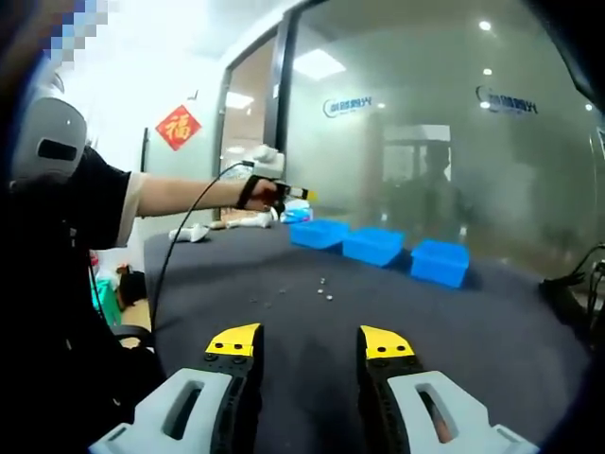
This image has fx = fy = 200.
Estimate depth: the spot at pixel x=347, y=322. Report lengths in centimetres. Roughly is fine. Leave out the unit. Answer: 23
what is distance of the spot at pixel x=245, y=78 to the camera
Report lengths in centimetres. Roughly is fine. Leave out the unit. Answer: 131
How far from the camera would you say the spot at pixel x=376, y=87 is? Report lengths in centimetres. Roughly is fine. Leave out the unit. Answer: 60
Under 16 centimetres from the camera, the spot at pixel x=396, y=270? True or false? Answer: False
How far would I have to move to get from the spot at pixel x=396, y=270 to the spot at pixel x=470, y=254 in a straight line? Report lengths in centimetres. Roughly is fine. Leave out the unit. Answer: 33
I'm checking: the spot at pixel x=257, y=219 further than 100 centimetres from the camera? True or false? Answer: False
